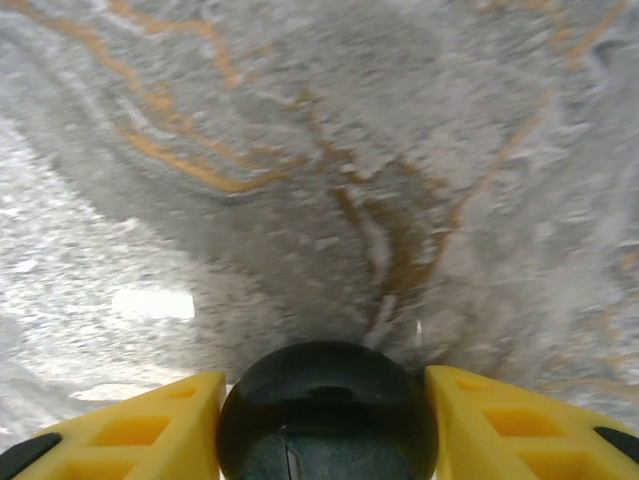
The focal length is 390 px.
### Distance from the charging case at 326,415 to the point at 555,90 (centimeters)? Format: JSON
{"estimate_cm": 7.4}

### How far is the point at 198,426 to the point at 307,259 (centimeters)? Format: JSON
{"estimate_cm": 3.8}

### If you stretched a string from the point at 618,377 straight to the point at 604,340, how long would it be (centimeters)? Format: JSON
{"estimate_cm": 1.2}

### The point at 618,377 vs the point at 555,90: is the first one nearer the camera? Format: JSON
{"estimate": false}

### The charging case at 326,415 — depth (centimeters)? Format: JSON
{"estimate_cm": 7.8}

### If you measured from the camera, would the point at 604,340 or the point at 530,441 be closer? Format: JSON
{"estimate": "point at 530,441"}

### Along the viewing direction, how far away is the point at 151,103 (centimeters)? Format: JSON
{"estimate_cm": 7.4}

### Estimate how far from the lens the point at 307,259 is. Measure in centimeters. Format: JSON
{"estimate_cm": 8.5}

